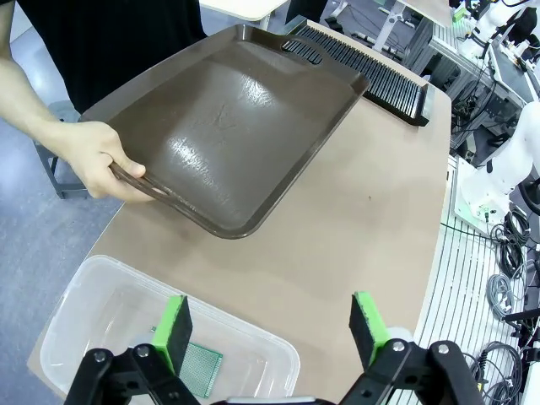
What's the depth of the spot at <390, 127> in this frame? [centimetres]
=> 72.3 centimetres
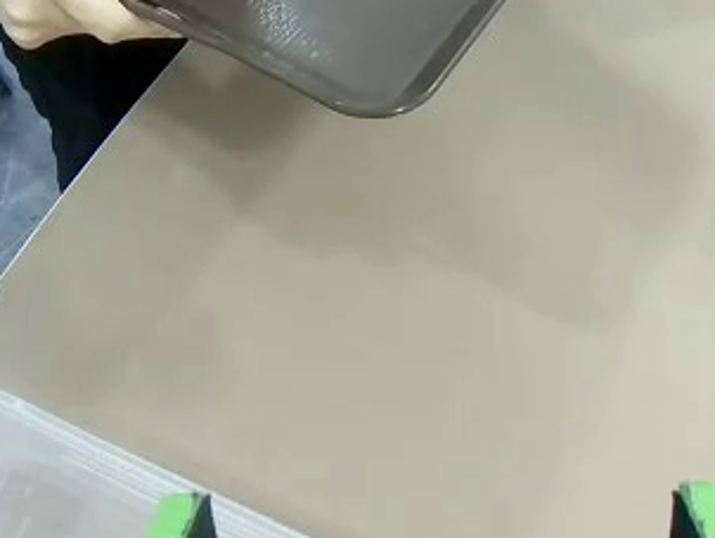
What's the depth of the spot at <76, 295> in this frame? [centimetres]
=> 51.9 centimetres
